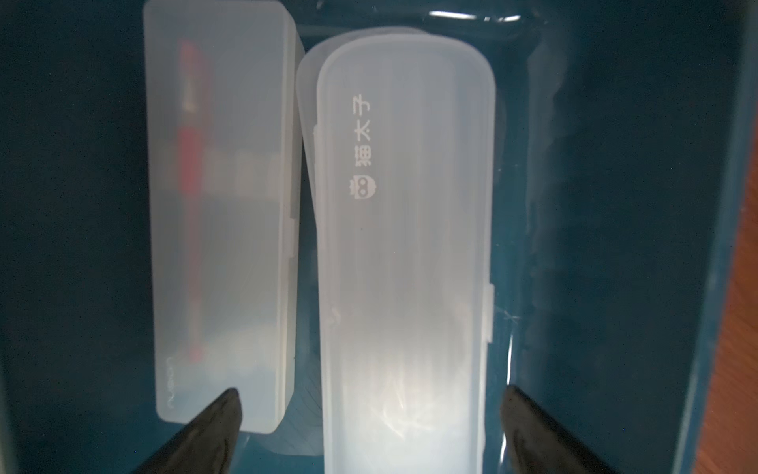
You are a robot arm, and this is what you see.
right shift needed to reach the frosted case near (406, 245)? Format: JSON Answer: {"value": true}
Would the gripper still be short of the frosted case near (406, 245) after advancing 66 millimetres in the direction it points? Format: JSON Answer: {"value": false}
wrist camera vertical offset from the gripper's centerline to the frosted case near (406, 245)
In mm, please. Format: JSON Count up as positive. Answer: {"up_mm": 30}
